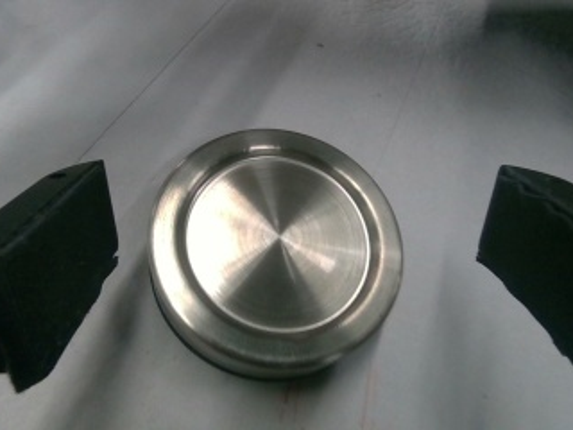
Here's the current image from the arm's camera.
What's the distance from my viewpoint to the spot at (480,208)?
0.153 m
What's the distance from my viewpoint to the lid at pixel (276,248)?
0.108 m
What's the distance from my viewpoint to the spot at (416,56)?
0.188 m
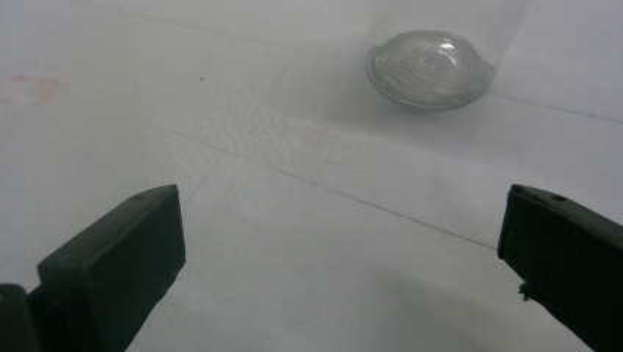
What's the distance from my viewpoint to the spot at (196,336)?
0.131 m
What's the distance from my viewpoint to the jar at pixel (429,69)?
0.197 m
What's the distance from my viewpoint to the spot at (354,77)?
0.202 m
